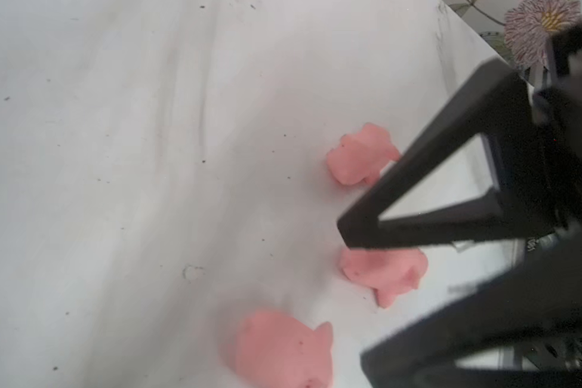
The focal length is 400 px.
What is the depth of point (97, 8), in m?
0.232
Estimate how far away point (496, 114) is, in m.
0.135
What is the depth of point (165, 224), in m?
0.190
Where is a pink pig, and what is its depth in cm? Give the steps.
Location: (393, 271)
Opposite edges: (347, 277), (420, 278)
Apparent size = √((420 - 347)² + (278 - 277)²) = 73 px
Real size ≈ 3.7 cm
Depth = focal length · real size / apparent size = 400 · 3.7 / 73 = 20.3 cm
